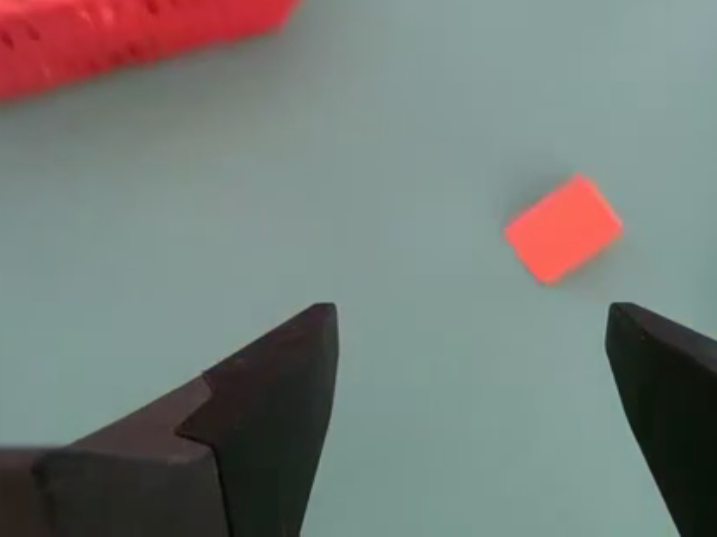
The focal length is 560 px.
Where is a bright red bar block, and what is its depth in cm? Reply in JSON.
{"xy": [567, 227], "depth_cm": 23.9}
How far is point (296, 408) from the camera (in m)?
0.08
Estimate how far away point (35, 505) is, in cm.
3.6
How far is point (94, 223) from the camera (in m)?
0.19
